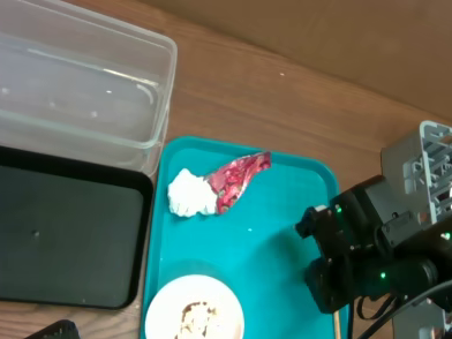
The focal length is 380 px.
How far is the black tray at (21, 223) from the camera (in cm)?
46.9
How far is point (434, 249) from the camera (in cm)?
33.6
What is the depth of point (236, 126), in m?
0.641
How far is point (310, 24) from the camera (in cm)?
66.6
